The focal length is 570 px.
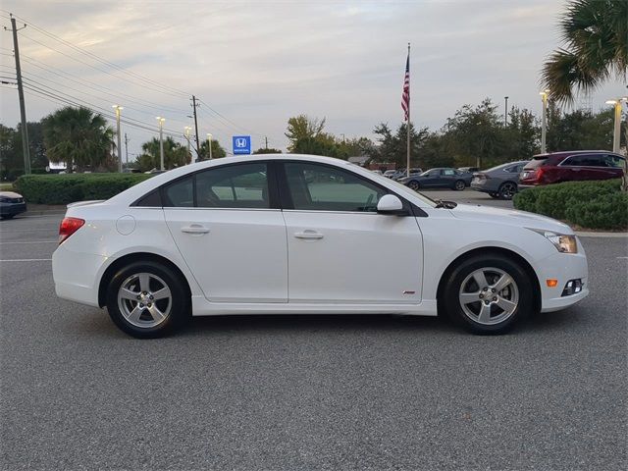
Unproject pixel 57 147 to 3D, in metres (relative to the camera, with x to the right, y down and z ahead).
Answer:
(-15.89, -5.44, 35.44)

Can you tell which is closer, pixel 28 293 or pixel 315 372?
pixel 315 372

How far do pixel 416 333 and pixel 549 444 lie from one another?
6.81ft

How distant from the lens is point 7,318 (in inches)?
239

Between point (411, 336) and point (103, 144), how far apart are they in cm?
3589

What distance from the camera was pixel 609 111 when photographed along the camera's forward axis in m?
59.8

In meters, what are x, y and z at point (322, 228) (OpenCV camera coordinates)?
(0.07, -0.06, 4.99)

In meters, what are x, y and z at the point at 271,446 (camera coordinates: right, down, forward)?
(-0.24, 1.18, 3.18)

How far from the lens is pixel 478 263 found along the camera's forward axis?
4.93 m

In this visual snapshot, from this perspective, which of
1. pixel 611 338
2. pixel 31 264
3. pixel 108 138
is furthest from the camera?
pixel 108 138

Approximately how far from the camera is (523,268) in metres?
5.02

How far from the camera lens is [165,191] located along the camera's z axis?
17.2ft

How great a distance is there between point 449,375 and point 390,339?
0.93 meters

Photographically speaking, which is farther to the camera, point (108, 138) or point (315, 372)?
point (108, 138)

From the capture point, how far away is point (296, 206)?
512 cm

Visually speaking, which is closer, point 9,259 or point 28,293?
point 28,293

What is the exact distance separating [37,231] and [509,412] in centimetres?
1537

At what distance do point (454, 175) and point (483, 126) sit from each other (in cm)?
1457

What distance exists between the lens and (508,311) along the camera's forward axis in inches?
196

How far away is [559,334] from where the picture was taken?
5066 mm

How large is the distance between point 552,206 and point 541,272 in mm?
8311

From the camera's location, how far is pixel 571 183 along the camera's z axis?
1280 cm

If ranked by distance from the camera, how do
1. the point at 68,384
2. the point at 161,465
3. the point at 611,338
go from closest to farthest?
the point at 161,465
the point at 68,384
the point at 611,338
